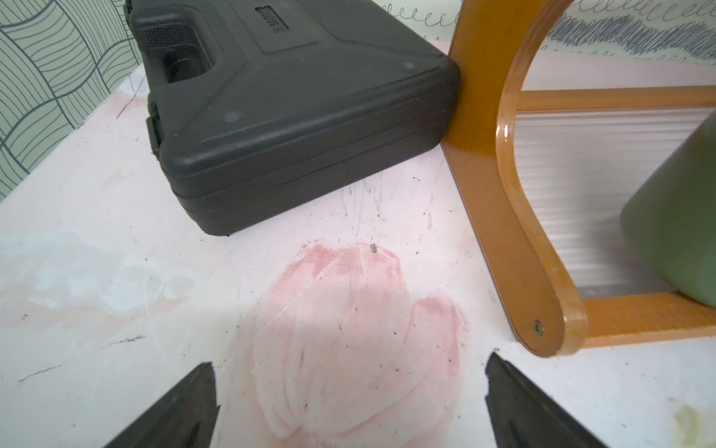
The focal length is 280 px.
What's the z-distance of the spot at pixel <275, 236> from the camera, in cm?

~17.9cm

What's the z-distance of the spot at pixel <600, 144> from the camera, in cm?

~22.8cm

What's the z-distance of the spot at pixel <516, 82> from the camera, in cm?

~14.5cm

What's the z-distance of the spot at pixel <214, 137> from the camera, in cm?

~13.4cm

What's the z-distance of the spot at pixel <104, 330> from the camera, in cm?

~14.5cm

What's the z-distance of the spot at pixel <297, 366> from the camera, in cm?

~14.0cm

